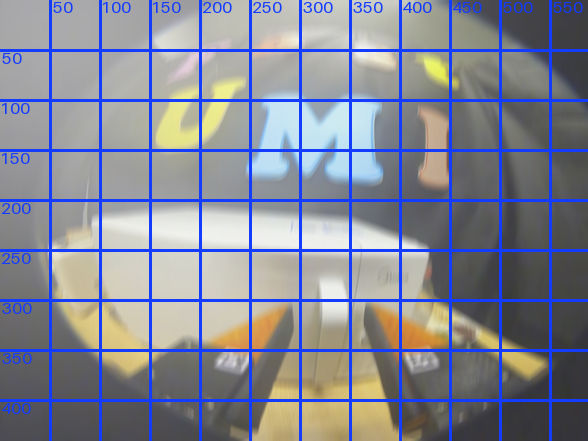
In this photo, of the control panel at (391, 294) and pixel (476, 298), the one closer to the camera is the control panel at (391, 294).
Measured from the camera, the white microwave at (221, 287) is 15.1 cm away.
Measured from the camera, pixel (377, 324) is 10.0 cm away.
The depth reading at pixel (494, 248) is 40.7 cm.
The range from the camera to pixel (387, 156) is 46.0 cm.
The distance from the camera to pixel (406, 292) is 14.0 cm.
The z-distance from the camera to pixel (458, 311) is 46.3 cm.
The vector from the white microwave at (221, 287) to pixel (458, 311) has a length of 77.4 cm.
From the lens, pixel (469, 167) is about 44.8 cm away.
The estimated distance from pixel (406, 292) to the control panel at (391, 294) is 1.4 cm.
